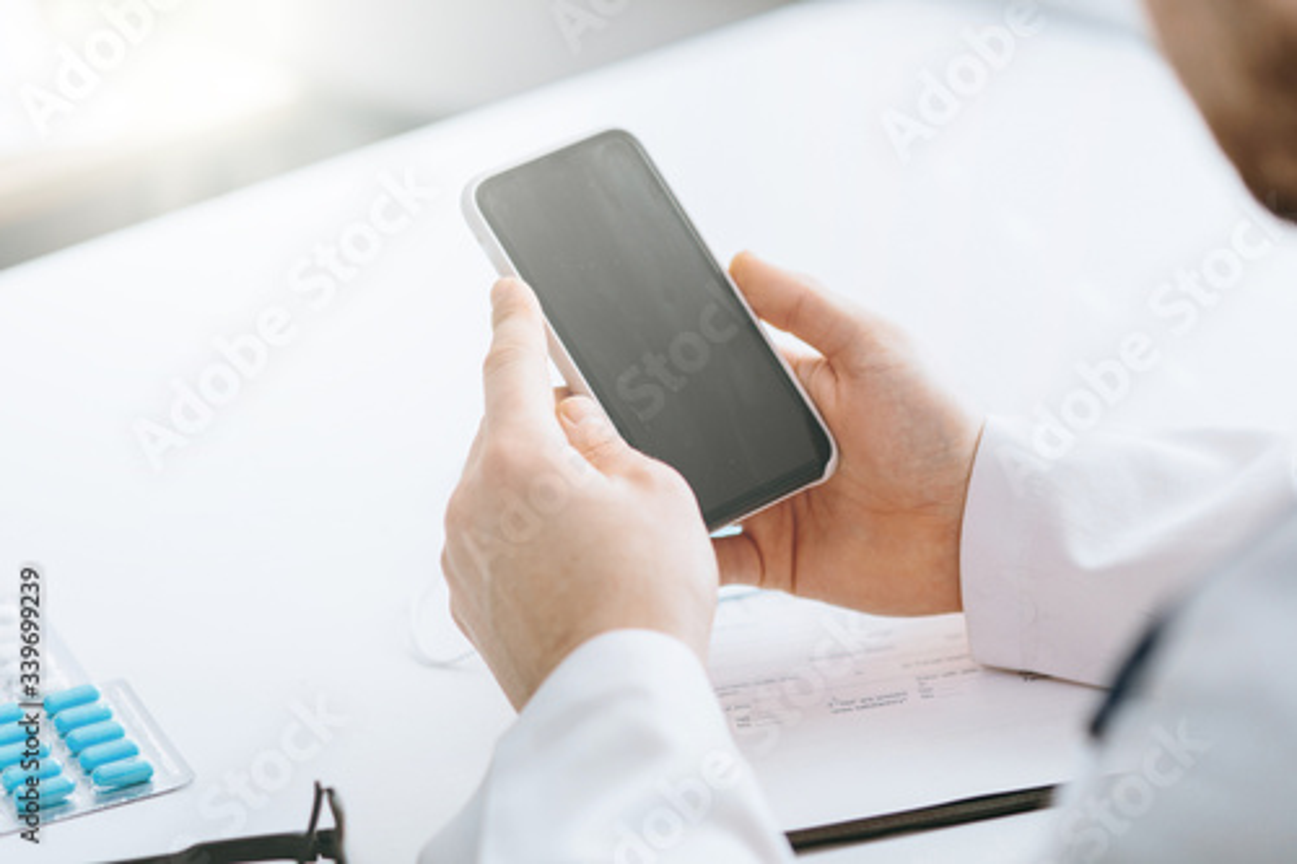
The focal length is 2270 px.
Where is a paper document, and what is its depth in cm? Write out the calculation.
Position in the image: (883, 712)
Edges: (712, 675), (1080, 748)
Apparent size = sqrt((1080 - 712)^2 + (748 - 675)^2) = 375 px
Real size ≈ 15.1 cm
Distance from the camera = focal length * real size / apparent size = 2270 * 15.1 / 375 = 91.4 cm
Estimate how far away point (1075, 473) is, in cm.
95.1
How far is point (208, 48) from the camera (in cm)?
120.8
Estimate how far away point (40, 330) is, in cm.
112.6
